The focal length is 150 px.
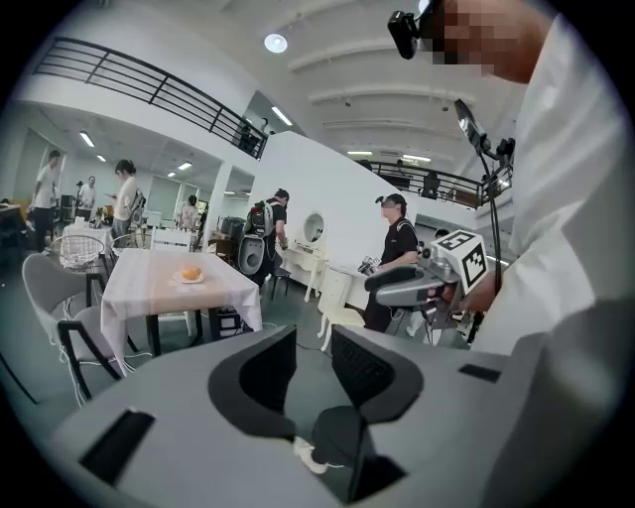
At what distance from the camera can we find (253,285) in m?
0.790

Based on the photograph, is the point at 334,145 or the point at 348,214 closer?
the point at 348,214

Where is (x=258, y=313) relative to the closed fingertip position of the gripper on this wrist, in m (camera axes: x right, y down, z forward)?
(-0.348, 0.290, 0.687)

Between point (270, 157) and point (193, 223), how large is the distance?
2649 millimetres

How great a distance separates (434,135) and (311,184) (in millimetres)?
5506

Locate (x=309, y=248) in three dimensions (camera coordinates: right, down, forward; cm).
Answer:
(-16.9, -10.1, 294.2)

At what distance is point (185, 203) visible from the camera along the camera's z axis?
8.987 ft

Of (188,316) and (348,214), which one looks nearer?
(188,316)

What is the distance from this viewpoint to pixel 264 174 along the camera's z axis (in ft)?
11.933

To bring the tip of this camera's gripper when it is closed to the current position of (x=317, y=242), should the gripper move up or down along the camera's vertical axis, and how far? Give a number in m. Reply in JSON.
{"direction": "up", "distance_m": 0.270}

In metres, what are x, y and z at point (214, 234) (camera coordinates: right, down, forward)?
(-2.295, -0.425, 2.952)

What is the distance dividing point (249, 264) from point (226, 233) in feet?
6.109

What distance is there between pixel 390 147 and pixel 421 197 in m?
3.938

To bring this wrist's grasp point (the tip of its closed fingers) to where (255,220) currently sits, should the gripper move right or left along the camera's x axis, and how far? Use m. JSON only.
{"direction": "left", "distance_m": 0.783}

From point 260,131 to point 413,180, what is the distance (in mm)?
4692

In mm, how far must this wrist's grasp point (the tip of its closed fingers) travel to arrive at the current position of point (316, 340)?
1752

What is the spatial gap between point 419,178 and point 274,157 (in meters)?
4.371

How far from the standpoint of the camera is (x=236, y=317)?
4.017 ft

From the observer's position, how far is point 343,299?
220.8 centimetres

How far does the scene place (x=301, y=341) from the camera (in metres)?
1.509

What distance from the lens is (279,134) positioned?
3498 millimetres

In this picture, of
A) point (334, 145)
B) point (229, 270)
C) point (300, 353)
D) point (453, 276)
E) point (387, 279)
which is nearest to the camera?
point (453, 276)

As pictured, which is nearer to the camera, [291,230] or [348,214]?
[348,214]

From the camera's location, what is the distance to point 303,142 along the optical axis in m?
3.139

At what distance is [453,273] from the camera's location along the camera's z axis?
176 millimetres

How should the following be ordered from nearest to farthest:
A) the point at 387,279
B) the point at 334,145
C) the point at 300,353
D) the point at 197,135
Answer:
the point at 387,279 < the point at 300,353 < the point at 197,135 < the point at 334,145

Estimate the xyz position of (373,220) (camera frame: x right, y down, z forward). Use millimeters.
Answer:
(970, -572, 2475)
